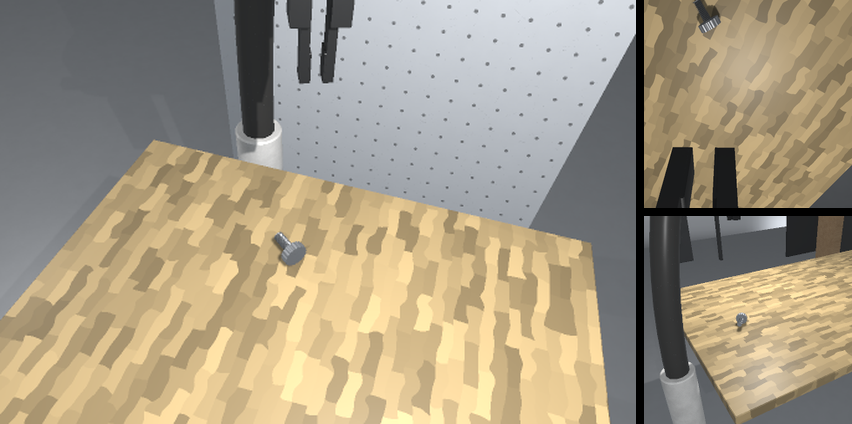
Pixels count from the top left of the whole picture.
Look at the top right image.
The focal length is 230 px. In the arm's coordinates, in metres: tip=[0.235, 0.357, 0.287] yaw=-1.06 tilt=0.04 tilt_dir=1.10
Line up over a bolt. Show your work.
Bolt: pixel (706, 18)
Where the gripper would land: (721, 33)
Error right in the image ≈ -0.025 m
Error up in the image ≈ 0.031 m
Image right, in the arm's axes = (cos(yaw), sin(yaw)) = (cos(-1.06), sin(-1.06)) = (0.489, -0.872)
Image up, in the arm's axes = (-sin(yaw), cos(yaw)) = (0.872, 0.489)
Move = error right × image right + error up × image up = -0.025 × (0.489, -0.872) + 0.031 × (0.872, 0.489) = (0.015, 0.037) m
Target = tip + move = (0.235, 0.357) + (0.015, 0.037) = (0.250, 0.394) m
Distance to move = √(0.015² + 0.037²) = 0.040 m
Lined up already (within 0.02 m)? 0.040 ≥ 0.02, so no
